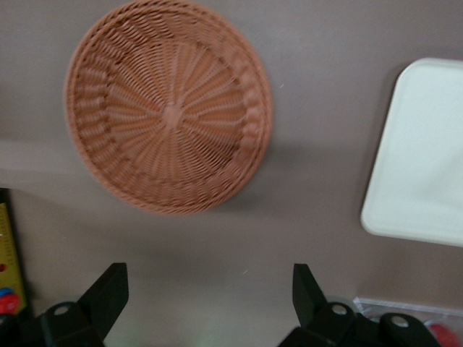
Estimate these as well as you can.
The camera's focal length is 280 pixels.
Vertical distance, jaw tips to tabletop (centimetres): 30
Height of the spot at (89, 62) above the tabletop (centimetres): 4
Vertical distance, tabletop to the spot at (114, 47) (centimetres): 3
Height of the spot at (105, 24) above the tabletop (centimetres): 5
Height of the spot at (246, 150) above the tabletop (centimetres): 3
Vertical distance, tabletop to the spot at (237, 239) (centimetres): 0
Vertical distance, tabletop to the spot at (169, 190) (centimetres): 3
